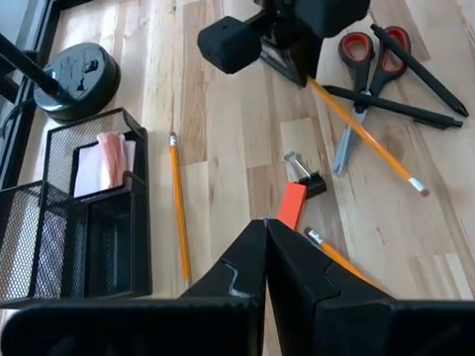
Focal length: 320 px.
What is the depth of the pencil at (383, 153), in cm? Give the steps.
Real size: about 17.0 cm
Opposite edges: (308, 80), (427, 195)
Size in pixels = sqrt((427 - 308)^2 + (195 - 80)^2) = 165 px
Distance = focal length * real size / size in pixels = 320 * 17.0 / 165 = 33.0 cm
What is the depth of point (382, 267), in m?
0.286
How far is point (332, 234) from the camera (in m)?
0.307
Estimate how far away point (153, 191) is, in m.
0.376
